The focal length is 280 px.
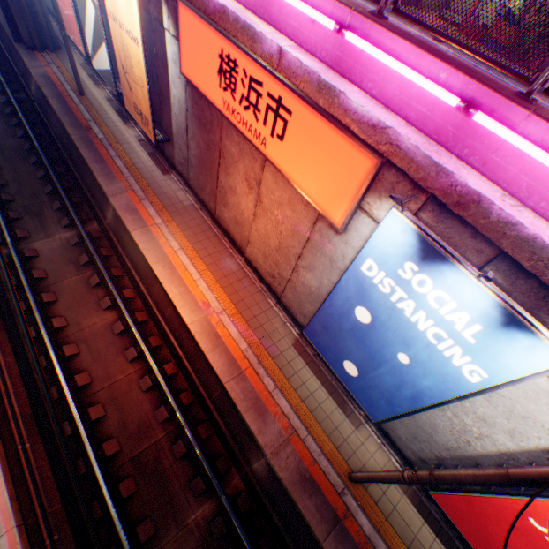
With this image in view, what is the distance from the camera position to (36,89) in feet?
47.0

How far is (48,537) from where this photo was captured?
577 centimetres

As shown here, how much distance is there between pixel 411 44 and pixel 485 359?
442 cm

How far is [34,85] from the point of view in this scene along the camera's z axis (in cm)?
1441

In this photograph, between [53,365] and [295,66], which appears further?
[53,365]

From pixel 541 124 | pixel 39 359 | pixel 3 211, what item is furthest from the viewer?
pixel 3 211

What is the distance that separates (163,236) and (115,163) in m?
4.31

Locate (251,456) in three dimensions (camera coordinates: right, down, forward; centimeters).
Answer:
(-62, 484, 754)

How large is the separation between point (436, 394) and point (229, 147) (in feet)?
24.7

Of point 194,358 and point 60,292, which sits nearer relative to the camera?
point 194,358

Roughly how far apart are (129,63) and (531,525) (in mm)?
14739

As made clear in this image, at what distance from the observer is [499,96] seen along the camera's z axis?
3.37 m

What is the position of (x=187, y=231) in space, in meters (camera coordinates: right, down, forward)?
(-3.13, -1.54, 10.20)

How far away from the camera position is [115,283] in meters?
9.80

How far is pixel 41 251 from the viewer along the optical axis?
988cm

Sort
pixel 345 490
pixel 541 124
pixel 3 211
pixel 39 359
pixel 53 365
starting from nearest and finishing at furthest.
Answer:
pixel 39 359 < pixel 541 124 < pixel 345 490 < pixel 53 365 < pixel 3 211

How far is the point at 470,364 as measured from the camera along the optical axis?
398cm

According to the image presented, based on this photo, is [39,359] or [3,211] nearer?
[39,359]

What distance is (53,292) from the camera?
30.0ft

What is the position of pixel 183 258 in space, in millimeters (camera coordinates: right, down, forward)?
(-3070, -548, 9518)

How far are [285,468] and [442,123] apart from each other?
7613 mm

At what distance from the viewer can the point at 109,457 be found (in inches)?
281

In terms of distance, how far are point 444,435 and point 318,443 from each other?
9.62 feet
